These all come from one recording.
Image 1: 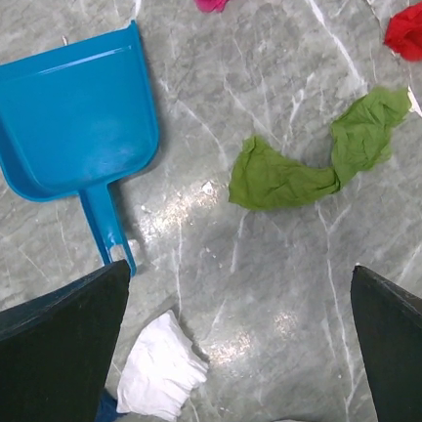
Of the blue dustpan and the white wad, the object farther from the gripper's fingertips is the blue dustpan.
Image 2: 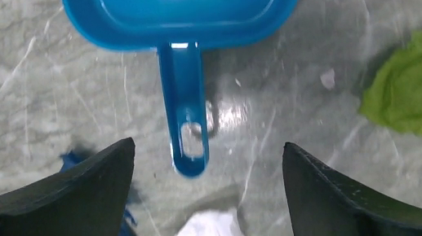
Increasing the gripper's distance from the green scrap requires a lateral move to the left.
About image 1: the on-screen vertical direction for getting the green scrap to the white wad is down
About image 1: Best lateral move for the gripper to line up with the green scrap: right.
